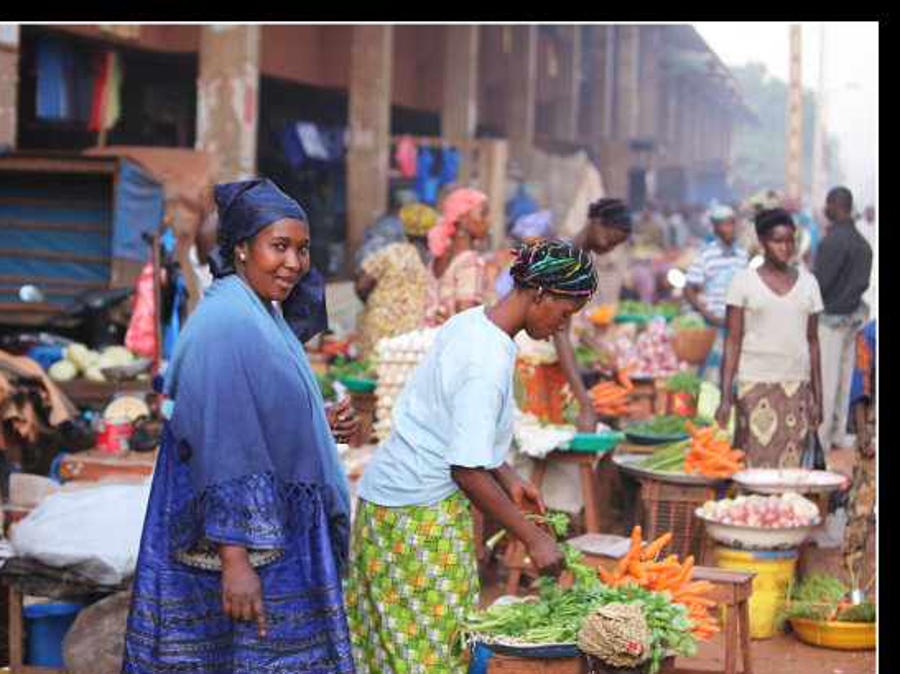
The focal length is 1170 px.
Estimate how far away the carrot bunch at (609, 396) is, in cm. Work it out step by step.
Edge pixels: (590, 398), (632, 398)
Physical span ≈ 27.2 cm
Apparent span = 632 − 590 = 42 px
Depth = focal length × physical span / apparent span = 1170 × 27.2 / 42 = 757.7 cm
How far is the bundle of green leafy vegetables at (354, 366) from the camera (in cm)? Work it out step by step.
Edge pixels: (328, 366), (373, 365)
Physical span ≈ 29.2 cm
Apparent span = √((373 − 328)² + (366 − 365)²) = 45 px
Depth = focal length × physical span / apparent span = 1170 × 29.2 / 45 = 759.2 cm
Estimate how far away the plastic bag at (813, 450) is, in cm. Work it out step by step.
Edge pixels: (815, 429), (812, 470)
Physical span ≈ 22.5 cm
Apparent span = √((815 − 812)² + (470 − 429)²) = 41 px
Depth = focal length × physical span / apparent span = 1170 × 22.5 / 41 = 642.1 cm
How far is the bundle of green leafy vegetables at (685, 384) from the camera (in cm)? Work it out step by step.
Edge pixels: (665, 382), (701, 382)
Physical span ≈ 25.7 cm
Apparent span = 701 − 665 = 36 px
Depth = focal length × physical span / apparent span = 1170 × 25.7 / 36 = 835.2 cm
